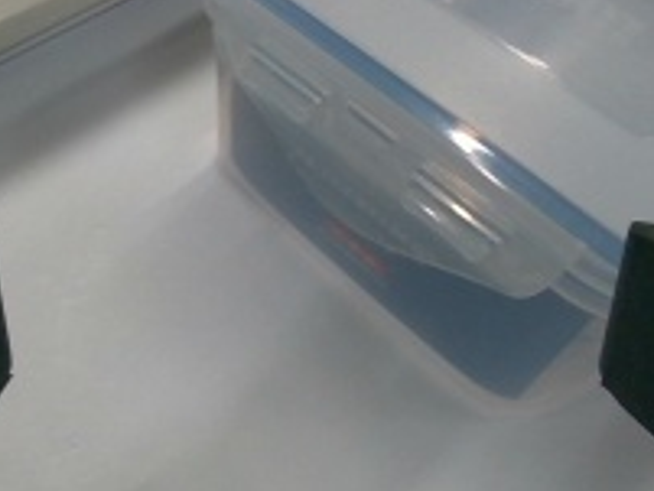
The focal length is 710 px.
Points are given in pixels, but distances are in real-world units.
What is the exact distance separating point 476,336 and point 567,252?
0.054 m

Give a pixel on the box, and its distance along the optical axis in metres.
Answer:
(548, 76), 0.137 metres

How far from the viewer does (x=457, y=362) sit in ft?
0.575

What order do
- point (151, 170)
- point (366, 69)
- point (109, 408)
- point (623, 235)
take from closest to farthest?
point (623, 235), point (366, 69), point (109, 408), point (151, 170)

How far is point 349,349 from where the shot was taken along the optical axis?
17.4cm

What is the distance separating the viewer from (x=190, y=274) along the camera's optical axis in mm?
179

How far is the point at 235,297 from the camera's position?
178 millimetres

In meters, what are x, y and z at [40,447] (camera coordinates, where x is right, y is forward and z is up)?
(-0.063, 0.148, -0.044)

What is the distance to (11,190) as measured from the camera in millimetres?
186

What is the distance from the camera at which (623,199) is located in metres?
0.122

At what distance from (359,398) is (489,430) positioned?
1.23 inches

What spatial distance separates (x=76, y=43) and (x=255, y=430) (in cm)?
13.9

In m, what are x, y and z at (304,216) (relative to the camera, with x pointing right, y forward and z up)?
(-0.007, 0.187, 0.008)

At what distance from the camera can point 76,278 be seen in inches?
6.83

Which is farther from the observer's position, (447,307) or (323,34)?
(447,307)

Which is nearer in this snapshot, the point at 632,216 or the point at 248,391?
the point at 632,216

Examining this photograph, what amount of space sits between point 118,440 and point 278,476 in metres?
0.036

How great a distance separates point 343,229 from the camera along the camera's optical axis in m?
0.176
